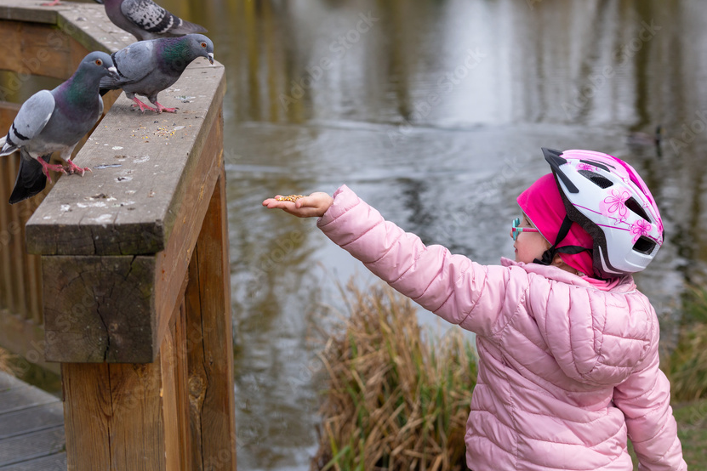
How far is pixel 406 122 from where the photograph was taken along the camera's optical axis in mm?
10861

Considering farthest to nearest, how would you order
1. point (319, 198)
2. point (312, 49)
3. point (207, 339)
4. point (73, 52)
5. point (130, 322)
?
1. point (312, 49)
2. point (73, 52)
3. point (207, 339)
4. point (319, 198)
5. point (130, 322)

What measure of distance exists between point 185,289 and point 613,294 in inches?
38.5

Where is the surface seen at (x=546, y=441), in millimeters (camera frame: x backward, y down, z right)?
(-1825, 453, 424)

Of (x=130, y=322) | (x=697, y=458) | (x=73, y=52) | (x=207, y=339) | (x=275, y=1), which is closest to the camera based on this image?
(x=130, y=322)

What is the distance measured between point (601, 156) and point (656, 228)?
0.21 m

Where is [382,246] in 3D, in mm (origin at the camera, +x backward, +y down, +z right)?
(-1764, 24, 61)

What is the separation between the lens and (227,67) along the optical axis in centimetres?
1425

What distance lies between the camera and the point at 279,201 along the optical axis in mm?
1657

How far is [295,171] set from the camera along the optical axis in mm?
8964

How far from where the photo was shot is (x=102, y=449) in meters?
1.32

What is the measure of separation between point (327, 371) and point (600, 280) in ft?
9.89

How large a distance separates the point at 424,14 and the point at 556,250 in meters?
20.3

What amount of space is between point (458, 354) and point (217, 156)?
2470 mm

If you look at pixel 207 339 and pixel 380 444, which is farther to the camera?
pixel 380 444

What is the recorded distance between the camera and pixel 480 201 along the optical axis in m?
8.08

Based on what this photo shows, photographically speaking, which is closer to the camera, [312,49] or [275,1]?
[312,49]

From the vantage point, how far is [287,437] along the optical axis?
4.80 meters

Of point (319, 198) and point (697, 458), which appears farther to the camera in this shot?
point (697, 458)

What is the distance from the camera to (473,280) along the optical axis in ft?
5.88

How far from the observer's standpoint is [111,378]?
1.29 m

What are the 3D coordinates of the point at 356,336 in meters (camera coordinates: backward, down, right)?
(-4.23, 0.51, 0.02)

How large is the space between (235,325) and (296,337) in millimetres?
522
